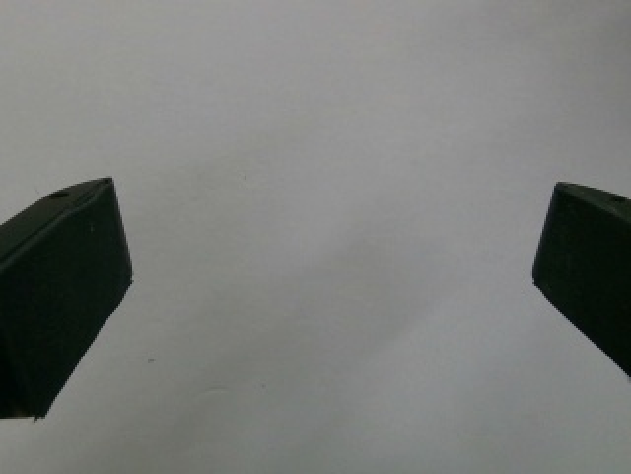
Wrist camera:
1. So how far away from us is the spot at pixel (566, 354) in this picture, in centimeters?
I'd say 16.9 centimeters.
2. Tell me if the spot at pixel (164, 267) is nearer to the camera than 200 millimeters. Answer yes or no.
yes
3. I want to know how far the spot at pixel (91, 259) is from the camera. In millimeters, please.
About 79 millimeters.
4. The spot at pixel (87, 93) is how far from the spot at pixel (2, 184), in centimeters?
About 5.8 centimeters.
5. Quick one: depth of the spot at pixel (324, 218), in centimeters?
That's 18.5 centimeters.
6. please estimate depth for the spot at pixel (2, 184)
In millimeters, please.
Its depth is about 174 millimeters.
